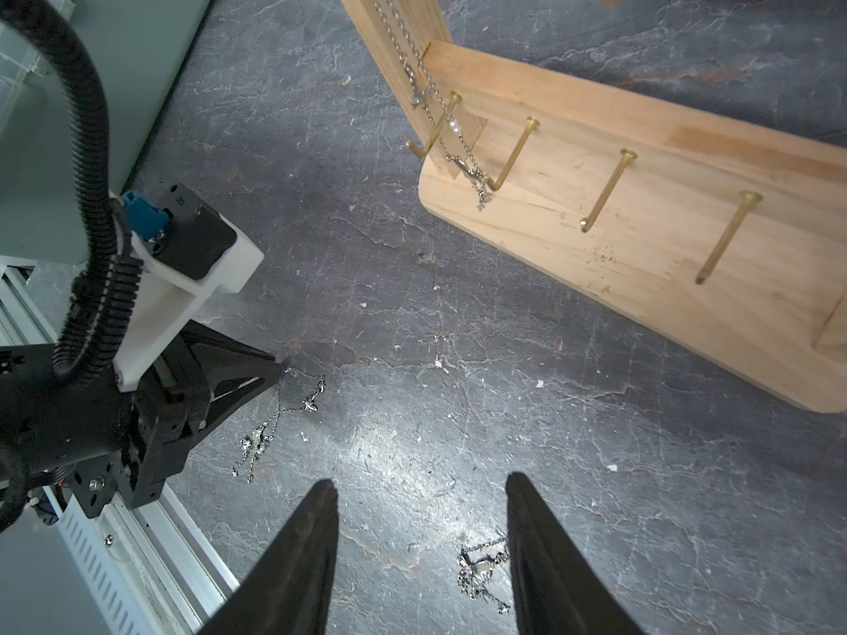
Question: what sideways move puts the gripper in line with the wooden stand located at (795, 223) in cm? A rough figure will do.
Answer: right by 13

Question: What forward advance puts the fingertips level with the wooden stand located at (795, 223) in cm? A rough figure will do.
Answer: 6

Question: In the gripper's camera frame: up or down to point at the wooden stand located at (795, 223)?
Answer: up

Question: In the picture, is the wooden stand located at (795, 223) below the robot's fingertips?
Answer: no

